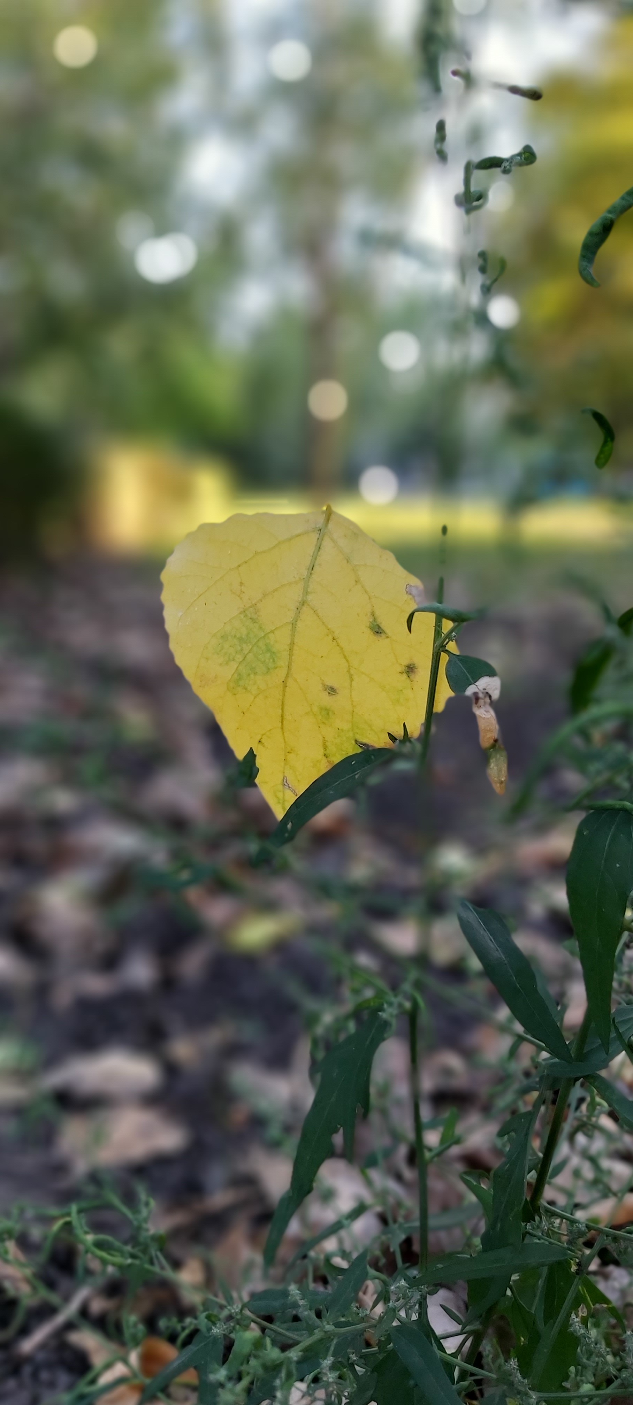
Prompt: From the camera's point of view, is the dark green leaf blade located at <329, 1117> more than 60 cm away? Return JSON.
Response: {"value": false}

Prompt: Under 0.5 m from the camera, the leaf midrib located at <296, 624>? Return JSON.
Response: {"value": true}

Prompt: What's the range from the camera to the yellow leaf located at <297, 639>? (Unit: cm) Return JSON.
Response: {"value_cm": 28.7}

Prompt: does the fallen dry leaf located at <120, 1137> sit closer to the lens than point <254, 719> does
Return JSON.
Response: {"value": false}

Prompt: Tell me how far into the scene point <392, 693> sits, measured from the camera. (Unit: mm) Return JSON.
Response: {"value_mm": 286}

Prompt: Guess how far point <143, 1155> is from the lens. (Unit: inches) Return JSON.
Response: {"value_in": 23.4}

